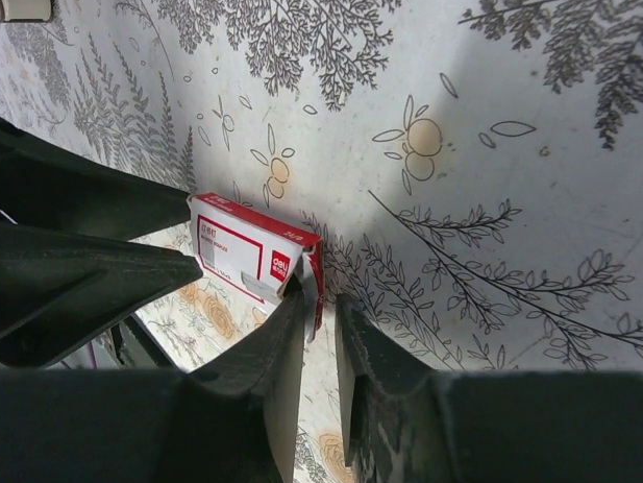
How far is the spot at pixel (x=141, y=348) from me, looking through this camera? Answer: 15.0 inches
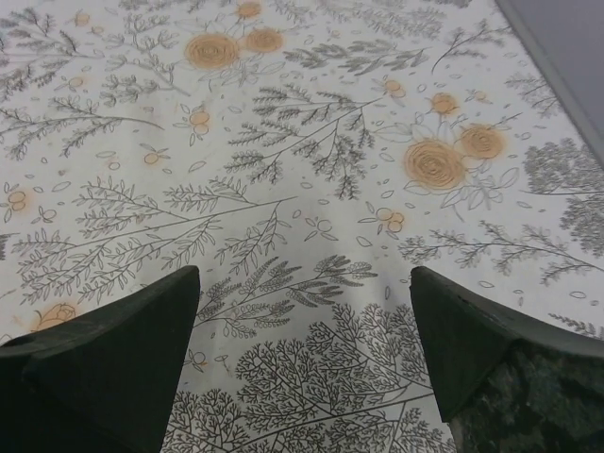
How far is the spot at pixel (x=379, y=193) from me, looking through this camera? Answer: 9.0 inches
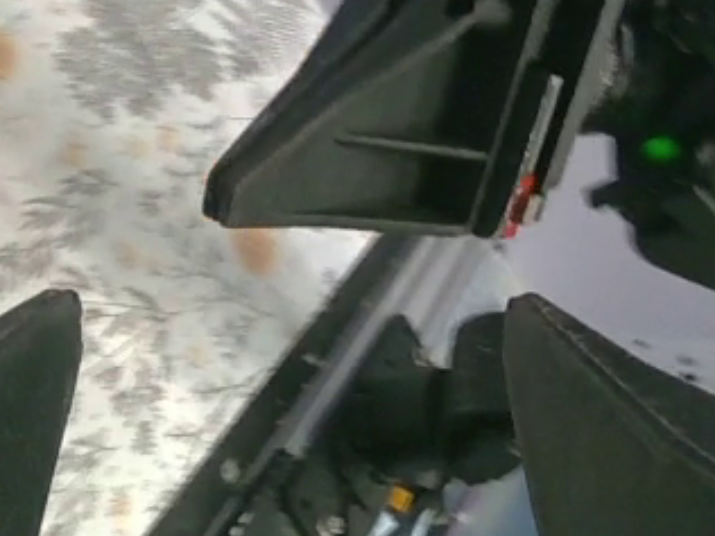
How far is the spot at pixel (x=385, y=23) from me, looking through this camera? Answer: 8.9 inches
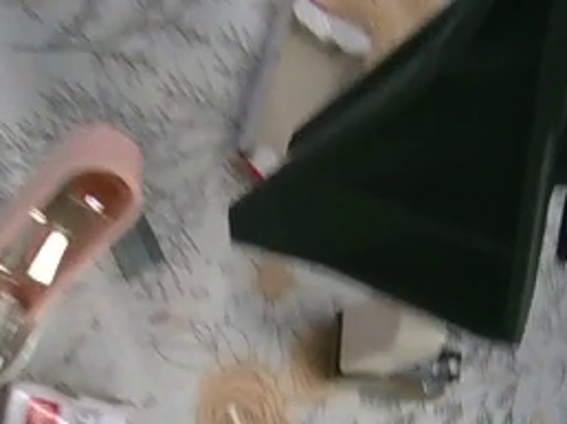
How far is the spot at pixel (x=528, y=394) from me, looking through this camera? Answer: 15.9 inches
